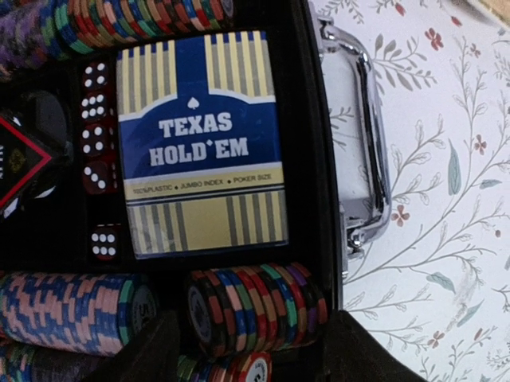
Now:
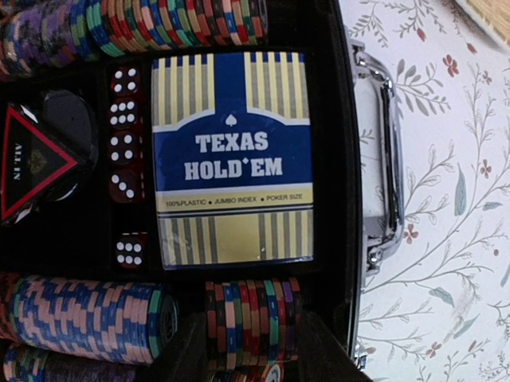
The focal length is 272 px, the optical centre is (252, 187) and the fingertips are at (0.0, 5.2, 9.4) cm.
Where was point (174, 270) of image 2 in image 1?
[146, 259]
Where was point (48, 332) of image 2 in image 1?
[29, 325]
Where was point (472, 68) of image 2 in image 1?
[458, 40]
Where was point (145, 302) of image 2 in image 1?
[116, 291]
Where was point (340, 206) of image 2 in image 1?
[310, 184]
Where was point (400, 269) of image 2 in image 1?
[392, 254]
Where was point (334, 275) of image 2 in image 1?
[310, 259]
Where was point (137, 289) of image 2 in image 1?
[110, 279]
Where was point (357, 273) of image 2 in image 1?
[336, 256]
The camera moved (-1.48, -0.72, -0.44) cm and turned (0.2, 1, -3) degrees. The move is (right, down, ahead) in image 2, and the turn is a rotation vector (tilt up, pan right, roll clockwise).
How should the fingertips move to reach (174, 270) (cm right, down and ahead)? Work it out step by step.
Same point in image 1: (146, 259)
Lens distortion: too large to triangulate
Depth ≈ 10.9 cm
Right of the camera ≈ -3.3 cm
Down from the camera ≈ 3.6 cm
From the fingertips = (right, down, depth) - fingertips = (-3.3, 3.6, 10.9) - (0.0, 5.2, 9.4) = (-3.3, -1.6, 1.5) cm
Would closing now pinch that exact spot? no
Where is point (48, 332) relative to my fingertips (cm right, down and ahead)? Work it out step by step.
Same point in image 1: (29, 325)
Lens distortion: too large to triangulate
Depth ≈ 8.5 cm
Right of the camera ≈ -9.0 cm
Down from the camera ≈ 6.4 cm
From the fingertips = (right, down, depth) - fingertips = (-9.0, 6.4, 8.5) - (0.0, 5.2, 9.4) = (-9.0, 1.2, -0.9) cm
Would closing now pinch that exact spot? no
